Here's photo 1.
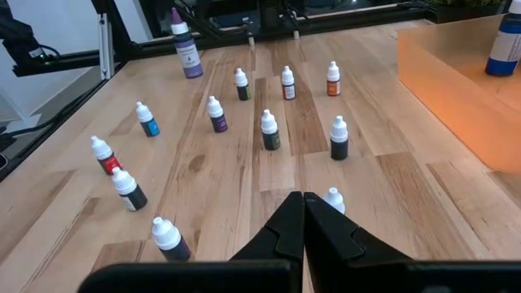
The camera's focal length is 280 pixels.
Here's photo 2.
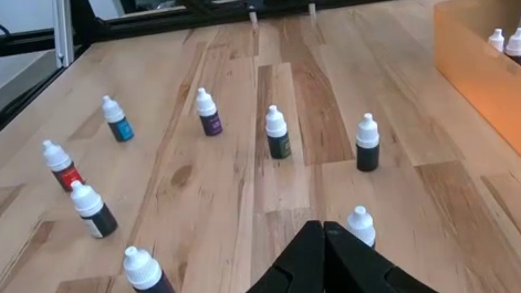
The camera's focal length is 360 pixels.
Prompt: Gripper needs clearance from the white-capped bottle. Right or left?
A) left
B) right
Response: B) right

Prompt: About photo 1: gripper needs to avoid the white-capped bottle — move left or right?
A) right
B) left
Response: A) right

